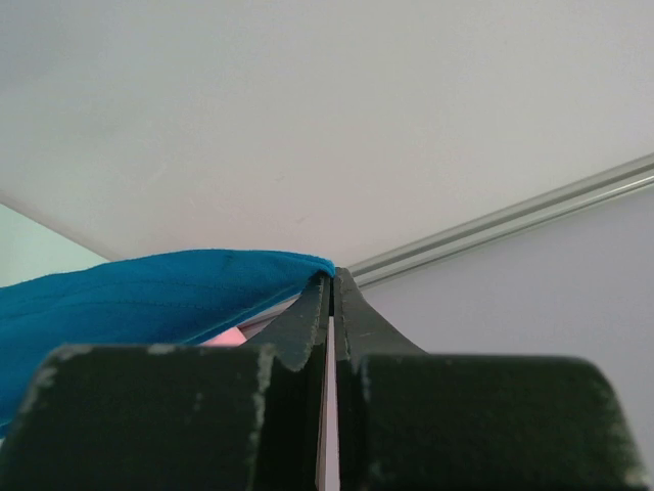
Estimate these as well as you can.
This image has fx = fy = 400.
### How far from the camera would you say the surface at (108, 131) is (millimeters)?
The camera is 312 mm from the surface at (108, 131).

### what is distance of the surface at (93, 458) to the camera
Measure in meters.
0.031 m from the camera.

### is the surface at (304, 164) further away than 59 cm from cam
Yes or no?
No.

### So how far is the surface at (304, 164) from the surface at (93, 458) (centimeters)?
That's roughly 37.3 cm.

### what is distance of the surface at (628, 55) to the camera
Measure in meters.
It's roughly 0.370 m from the lens.

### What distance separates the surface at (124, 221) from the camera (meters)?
It's roughly 0.403 m from the lens.

